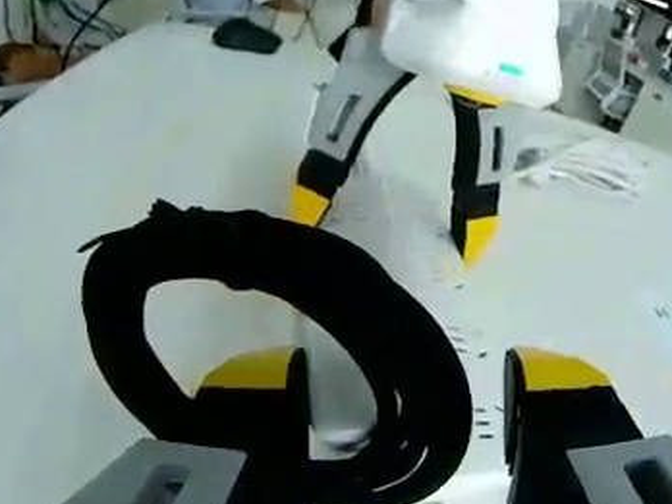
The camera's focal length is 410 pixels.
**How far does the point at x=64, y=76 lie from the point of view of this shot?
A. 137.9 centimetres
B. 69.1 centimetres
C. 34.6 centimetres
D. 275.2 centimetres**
C.

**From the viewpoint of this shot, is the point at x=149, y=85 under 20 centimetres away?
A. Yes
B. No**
B.

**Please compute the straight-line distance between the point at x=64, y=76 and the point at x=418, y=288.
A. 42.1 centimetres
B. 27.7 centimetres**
A.

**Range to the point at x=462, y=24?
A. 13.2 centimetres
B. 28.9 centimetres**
A.

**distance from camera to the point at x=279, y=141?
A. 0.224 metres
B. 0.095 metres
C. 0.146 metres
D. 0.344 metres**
D.

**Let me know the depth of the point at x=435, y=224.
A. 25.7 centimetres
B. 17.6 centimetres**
A.

